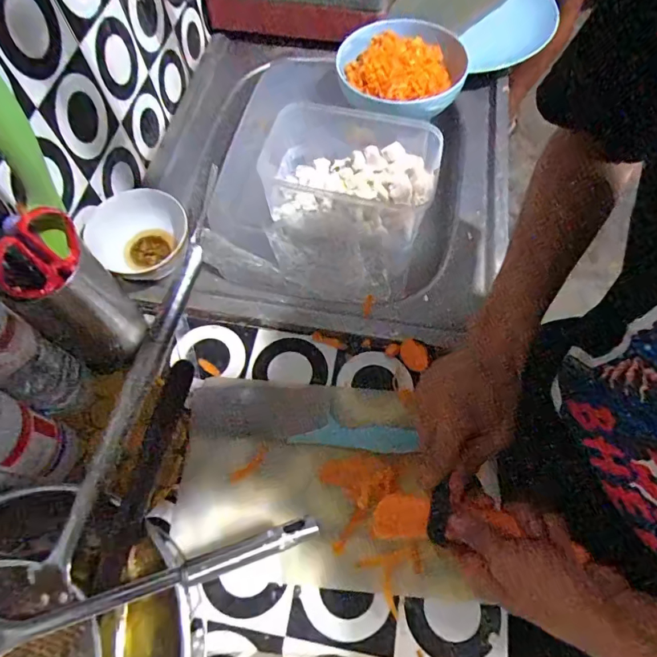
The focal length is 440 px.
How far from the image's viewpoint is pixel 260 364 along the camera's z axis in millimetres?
514

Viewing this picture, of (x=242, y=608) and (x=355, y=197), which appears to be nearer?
(x=242, y=608)

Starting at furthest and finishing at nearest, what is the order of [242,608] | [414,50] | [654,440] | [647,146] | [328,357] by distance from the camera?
[414,50]
[328,357]
[242,608]
[647,146]
[654,440]

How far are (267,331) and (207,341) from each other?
7.1 cm

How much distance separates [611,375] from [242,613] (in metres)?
0.380

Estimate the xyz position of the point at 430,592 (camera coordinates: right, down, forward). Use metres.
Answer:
(0.096, 0.247, 0.415)

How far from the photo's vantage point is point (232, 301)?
20.84 inches

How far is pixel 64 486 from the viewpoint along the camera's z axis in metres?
0.371

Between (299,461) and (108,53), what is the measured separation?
49.1cm

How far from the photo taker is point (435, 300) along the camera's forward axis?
0.543 meters

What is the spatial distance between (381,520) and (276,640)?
6.11 inches

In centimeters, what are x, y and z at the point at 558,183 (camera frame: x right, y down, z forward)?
(19.8, -12.5, 38.3)

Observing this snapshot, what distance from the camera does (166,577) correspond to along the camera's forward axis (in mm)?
333

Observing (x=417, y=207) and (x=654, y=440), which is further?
(x=417, y=207)

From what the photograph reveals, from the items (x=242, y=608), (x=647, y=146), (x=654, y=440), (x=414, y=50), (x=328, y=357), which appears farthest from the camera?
(x=414, y=50)

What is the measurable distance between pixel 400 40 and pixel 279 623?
0.720m

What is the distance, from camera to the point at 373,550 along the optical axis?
1.399 feet

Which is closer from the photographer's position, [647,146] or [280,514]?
[647,146]

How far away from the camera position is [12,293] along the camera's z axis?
351 mm

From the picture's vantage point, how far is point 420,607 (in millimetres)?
411

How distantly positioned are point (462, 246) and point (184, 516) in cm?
45.2

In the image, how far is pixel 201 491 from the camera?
17.68 inches

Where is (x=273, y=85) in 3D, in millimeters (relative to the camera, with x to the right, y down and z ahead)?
(-89, -393, 718)
